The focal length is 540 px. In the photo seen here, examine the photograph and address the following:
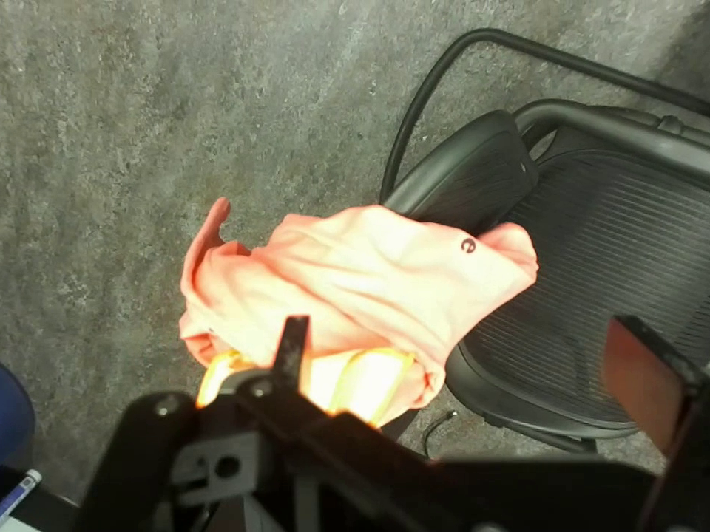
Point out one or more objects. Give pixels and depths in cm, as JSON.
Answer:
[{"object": "cloth", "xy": [373, 385], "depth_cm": 35.2}, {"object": "shirt", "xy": [376, 281], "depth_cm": 36.1}]

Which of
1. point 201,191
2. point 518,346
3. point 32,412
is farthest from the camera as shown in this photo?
point 32,412

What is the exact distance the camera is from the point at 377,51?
1.22 metres

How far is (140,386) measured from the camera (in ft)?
5.97

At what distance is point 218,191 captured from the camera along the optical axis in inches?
57.15

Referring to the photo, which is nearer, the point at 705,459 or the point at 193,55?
the point at 705,459

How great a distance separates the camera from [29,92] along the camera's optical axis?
144.6 centimetres

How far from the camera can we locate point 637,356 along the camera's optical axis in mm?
141

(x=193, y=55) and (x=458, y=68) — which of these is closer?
(x=458, y=68)

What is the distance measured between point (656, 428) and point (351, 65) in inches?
48.17

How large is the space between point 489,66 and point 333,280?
38.77 inches

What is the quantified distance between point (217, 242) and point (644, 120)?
58.7 centimetres

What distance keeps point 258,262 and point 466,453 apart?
1424mm

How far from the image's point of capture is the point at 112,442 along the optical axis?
9.8cm

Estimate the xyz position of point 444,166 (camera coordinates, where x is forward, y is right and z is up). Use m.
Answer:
(0.362, 0.059, 0.066)

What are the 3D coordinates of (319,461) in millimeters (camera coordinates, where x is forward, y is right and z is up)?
(89, -6, -32)

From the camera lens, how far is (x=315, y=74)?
50.14 inches

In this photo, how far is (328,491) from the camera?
0.10 metres
